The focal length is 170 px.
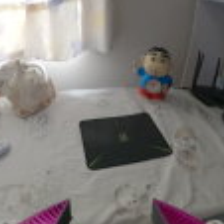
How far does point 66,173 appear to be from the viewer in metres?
0.403

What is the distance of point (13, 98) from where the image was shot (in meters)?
0.587

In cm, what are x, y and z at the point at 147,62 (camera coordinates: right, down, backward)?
(13.6, -19.5, -64.5)

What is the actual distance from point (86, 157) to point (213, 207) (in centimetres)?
36.5

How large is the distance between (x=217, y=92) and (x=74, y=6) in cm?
82.0

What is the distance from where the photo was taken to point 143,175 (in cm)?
41.3

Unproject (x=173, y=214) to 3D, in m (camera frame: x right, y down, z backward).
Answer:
(0.048, 0.077, -0.109)

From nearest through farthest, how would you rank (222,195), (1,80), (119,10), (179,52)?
(222,195) < (1,80) < (119,10) < (179,52)

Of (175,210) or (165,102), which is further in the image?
(165,102)

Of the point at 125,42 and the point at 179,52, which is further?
the point at 179,52

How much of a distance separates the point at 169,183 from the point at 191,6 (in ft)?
3.030

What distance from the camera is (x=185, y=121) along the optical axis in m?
0.614

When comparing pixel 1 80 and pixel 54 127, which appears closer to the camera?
pixel 54 127

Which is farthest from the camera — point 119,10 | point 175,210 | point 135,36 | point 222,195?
point 135,36

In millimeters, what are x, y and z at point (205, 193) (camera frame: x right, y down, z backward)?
(244, 203, -366)

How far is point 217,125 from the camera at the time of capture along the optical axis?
610 mm

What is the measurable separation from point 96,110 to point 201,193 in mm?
449

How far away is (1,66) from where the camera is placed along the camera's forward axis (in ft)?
2.528

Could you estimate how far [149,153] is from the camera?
0.475 metres

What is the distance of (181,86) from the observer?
106.5 cm

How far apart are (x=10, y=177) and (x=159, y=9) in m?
0.972

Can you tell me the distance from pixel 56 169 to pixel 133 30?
2.518 feet

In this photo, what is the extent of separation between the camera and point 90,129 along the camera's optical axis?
544 millimetres
